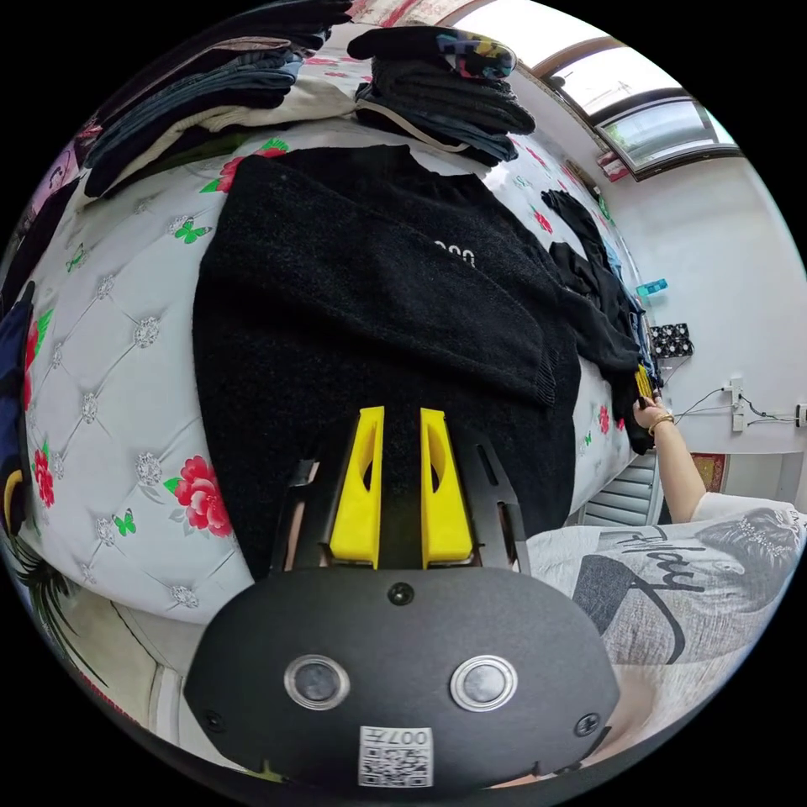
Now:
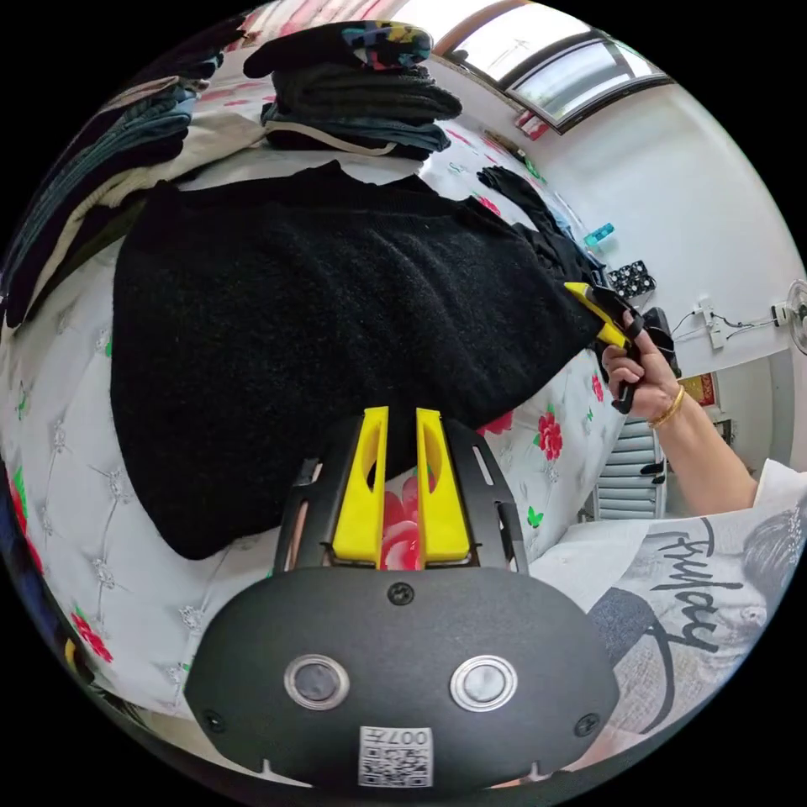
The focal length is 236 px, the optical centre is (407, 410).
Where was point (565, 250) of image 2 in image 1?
[608, 285]
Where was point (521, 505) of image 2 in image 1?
hidden
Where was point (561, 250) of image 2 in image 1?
[605, 283]
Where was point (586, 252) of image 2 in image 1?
[631, 296]
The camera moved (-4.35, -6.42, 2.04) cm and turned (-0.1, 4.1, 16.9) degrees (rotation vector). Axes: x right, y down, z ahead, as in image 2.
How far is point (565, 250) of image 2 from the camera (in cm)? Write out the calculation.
In image 1: (608, 285)
Lens distortion: too large to triangulate
Depth by eye ~ 59.0 cm
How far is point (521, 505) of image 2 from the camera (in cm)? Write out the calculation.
In image 1: hidden, so can't triangulate
Depth by eye ~ 29.9 cm
